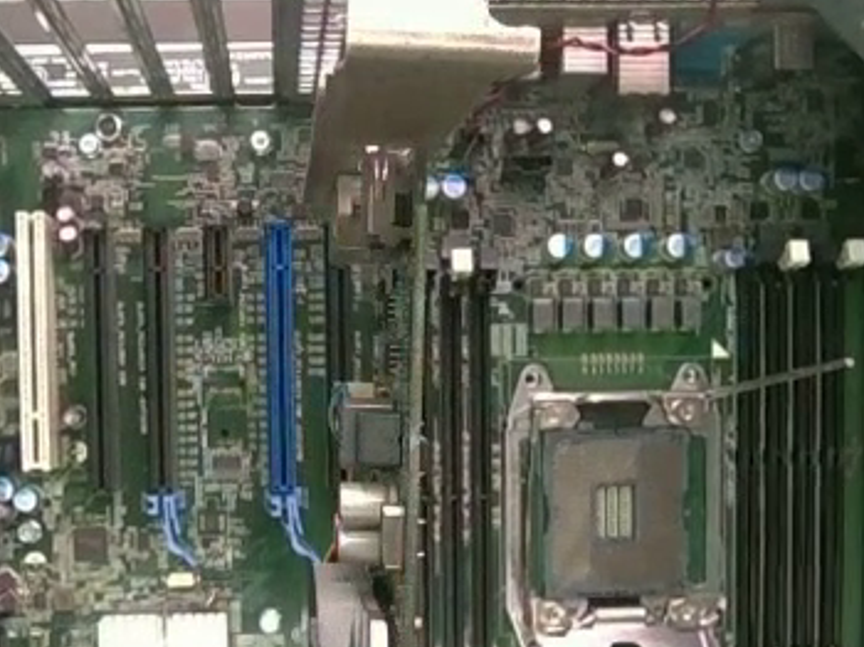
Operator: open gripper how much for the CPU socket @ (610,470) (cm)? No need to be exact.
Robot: 8 cm
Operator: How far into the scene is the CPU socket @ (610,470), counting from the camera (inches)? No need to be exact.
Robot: 13 in
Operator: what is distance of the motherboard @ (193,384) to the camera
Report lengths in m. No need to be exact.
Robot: 0.33 m
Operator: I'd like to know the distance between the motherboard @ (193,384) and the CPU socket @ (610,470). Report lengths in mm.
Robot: 148 mm
